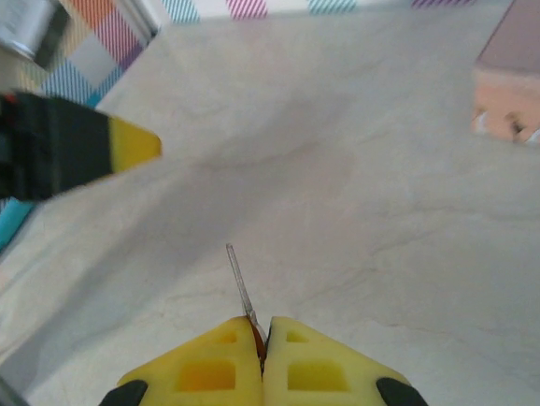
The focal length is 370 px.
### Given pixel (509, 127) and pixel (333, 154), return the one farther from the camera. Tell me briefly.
It would be pixel (333, 154).

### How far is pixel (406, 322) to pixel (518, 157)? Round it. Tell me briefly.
My estimate is 8 in.

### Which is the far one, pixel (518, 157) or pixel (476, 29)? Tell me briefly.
Pixel (476, 29).

